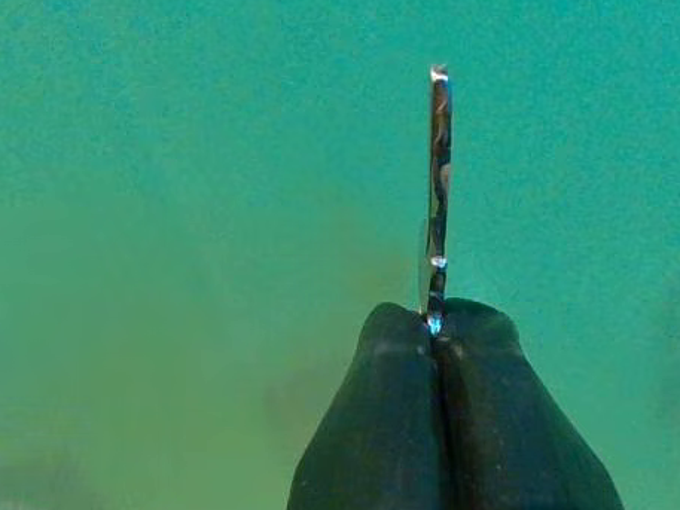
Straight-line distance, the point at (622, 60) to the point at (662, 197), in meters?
0.030 meters

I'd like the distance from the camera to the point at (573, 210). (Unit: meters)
0.116 meters

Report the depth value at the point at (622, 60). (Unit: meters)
0.103 meters

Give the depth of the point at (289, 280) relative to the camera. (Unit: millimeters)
121 millimeters

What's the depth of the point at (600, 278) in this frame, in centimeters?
12.6 centimeters

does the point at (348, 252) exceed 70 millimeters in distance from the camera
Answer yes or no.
yes

